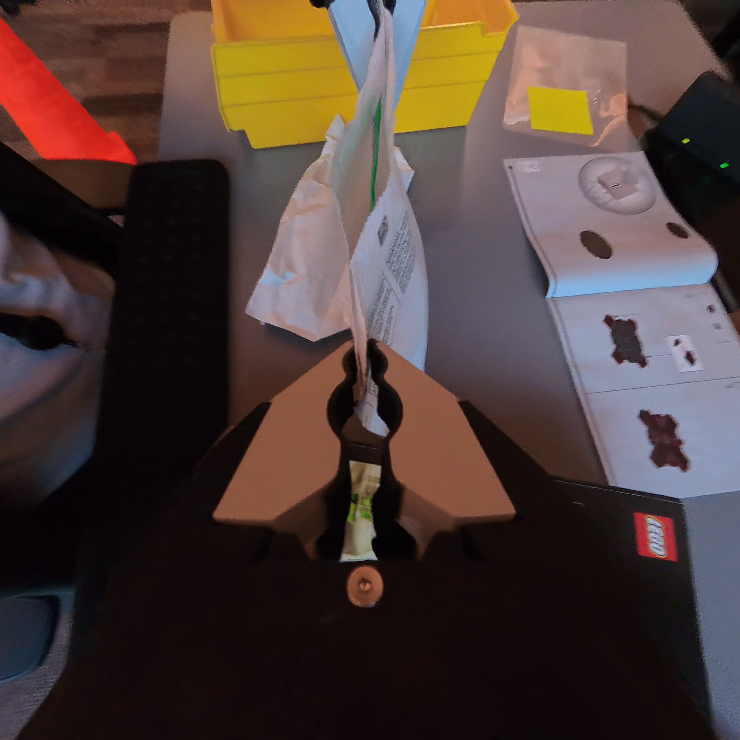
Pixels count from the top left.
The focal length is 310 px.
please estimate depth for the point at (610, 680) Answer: 4.1 centimeters
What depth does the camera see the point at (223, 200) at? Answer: 32.8 centimeters
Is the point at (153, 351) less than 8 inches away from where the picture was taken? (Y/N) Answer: N
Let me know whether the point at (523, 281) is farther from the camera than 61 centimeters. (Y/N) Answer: N
